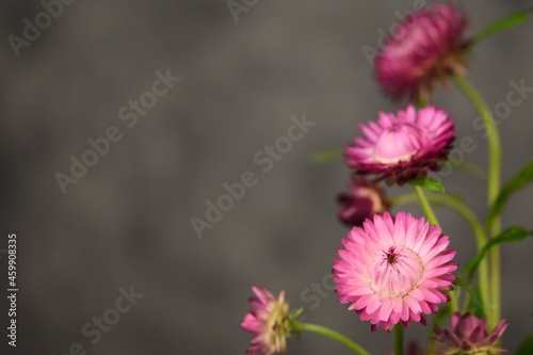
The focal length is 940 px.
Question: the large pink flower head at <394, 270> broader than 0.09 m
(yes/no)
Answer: no

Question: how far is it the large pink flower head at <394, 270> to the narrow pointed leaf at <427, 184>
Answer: around 0.044 m

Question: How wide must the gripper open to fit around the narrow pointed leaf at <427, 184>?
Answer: around 0.004 m

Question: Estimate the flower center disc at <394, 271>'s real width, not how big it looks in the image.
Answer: around 0.018 m

